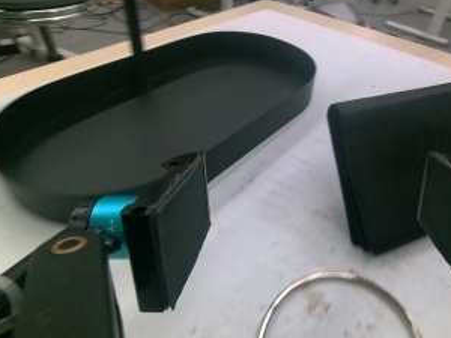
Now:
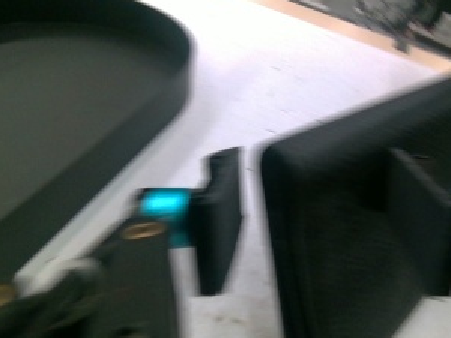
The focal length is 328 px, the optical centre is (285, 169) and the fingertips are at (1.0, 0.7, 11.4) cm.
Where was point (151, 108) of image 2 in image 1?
[279, 109]
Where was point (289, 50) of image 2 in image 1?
[387, 74]
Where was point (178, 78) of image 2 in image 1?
[301, 90]
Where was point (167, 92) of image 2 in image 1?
[292, 99]
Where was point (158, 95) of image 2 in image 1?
[285, 100]
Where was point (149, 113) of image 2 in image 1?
[278, 112]
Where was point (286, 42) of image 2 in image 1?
[385, 68]
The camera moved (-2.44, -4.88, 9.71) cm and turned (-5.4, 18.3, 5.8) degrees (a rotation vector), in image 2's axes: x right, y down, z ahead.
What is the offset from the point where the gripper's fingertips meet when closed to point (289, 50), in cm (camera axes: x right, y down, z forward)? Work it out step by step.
Same point in image 1: (387, 74)
Lens distortion: small
Without the rotation = (387, 74) rotated by (5.4, -18.3, -5.8) degrees = (269, 39)
Disparity in x = 269 − 289 = -20 px
Pixels from centre = 269 − 285 = -16 px
Depth = (focal length × move right − pixels from centre × move ahead) ÷ disparity = (328 × (-2.44) − (-16) × 9.71) ÷ (-20) = (-800.32 − (-155.36)) ÷ (-20) = -644.96 ÷ (-20) = 32.2 cm
Right of the camera = (x − centre x) × depth ÷ focal length = (289 − 285) × 32.2 ÷ 328 = 0.4 cm
Down from the camera = (y − centre y) × depth ÷ focal length = (50 − 169) × 32.2 ÷ 328 = -11.7 cm
From the fingertips = (right, down, depth) − fingertips = (0.4, -11.7, 32.2) − (1.0, 0.7, 11.4) = (-0.6, -12.4, 20.8) cm
Between the fingers? no
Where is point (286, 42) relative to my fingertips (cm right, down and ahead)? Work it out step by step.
Same point in image 1: (385, 68)
Lens distortion: small
Without the rotation = (385, 68) rotated by (5.4, -18.3, -5.8) degrees = (267, 33)
Disparity in x = 267 − 286 = -19 px
Pixels from centre = 267 − 285 = -18 px
Depth = (focal length × move right − pixels from centre × move ahead) ÷ disparity = (328 × (-2.44) − (-18) × 9.71) ÷ (-19) = (-800.32 − (-174.78)) ÷ (-19) = -625.54 ÷ (-19) = 32.9 cm
Right of the camera = (x − centre x) × depth ÷ focal length = (286 − 285) × 32.9 ÷ 328 = 0.1 cm
Down from the camera = (y − centre y) × depth ÷ focal length = (42 − 169) × 32.9 ÷ 328 = -12.7 cm
From the fingertips = (right, down, depth) − fingertips = (0.1, -12.7, 32.9) − (1.0, 0.7, 11.4) = (-0.9, -13.4, 21.5) cm
Between the fingers? no
